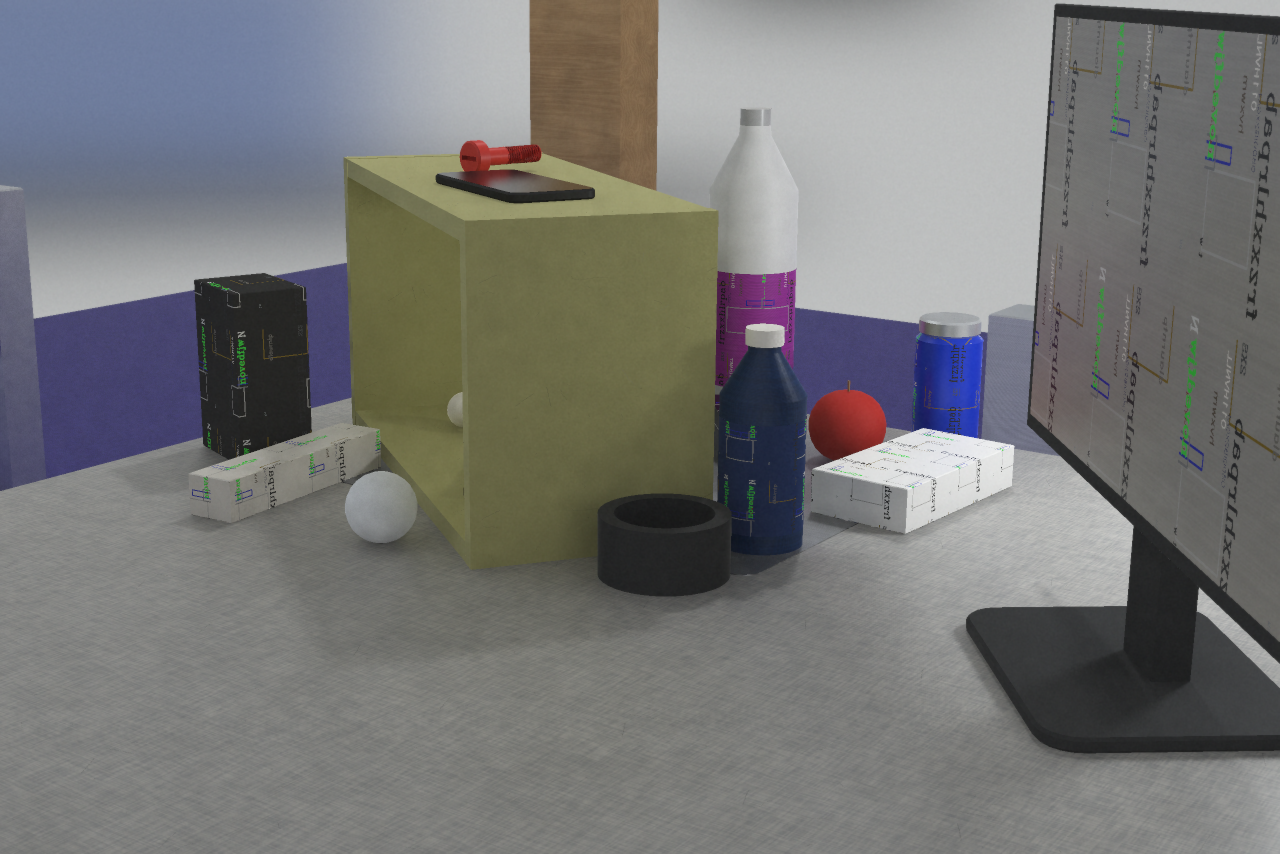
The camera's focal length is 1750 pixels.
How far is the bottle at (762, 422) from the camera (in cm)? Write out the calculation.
Real span ≈ 17.9 cm
Edges: (759, 554), (765, 324)
Span in pixels = sqrt((765 - 759)^2 + (554 - 324)^2) = 230 px
Depth = focal length * real span / span in pixels = 1750 * 17.9 / 230 = 136.2 cm
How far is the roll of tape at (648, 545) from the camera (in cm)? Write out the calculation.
Real span ≈ 9.8 cm
Edges: (597, 545), (730, 545)
Span in pixels = 730 - 597 = 133 px
Depth = focal length * real span / span in pixels = 1750 * 9.8 / 133 = 128.9 cm
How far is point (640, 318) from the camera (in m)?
1.319
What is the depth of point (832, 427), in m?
1.588
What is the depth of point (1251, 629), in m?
0.915
